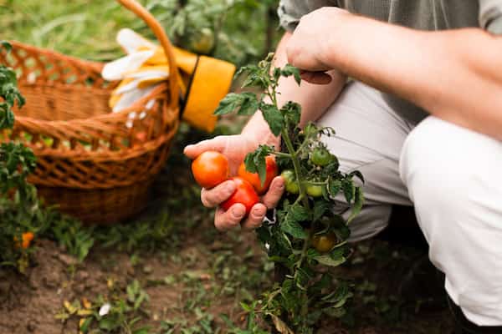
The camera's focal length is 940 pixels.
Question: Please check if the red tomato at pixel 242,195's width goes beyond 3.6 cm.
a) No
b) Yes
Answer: b) Yes

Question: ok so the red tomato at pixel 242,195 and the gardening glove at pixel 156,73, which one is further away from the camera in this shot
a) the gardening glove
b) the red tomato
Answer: a) the gardening glove

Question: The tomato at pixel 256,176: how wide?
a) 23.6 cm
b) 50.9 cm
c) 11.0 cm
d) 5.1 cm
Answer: d) 5.1 cm

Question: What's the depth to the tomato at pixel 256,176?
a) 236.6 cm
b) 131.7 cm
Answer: b) 131.7 cm

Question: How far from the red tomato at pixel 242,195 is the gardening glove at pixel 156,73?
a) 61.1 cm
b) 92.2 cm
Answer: a) 61.1 cm

